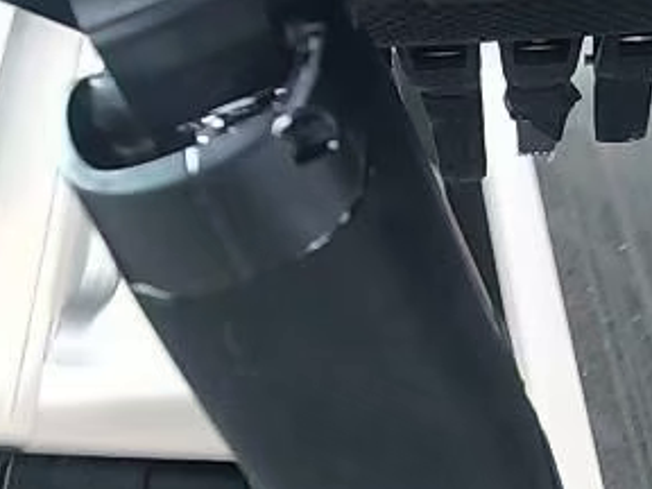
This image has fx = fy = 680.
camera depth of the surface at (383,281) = 3.0in.
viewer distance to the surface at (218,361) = 3.1in.
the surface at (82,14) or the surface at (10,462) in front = The surface at (82,14).
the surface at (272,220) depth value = 2.7in.
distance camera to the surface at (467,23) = 2.8in.
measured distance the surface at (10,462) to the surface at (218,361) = 12.1in.
